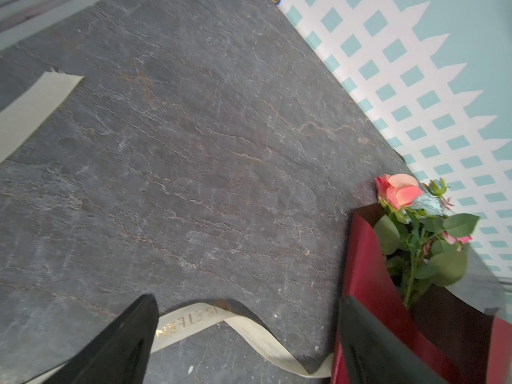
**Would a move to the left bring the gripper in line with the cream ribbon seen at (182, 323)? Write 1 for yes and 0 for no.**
1

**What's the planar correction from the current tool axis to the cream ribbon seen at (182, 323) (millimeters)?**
left by 63 millimeters; down by 122 millimeters

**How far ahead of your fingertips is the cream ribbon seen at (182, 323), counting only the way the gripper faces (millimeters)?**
72 millimeters

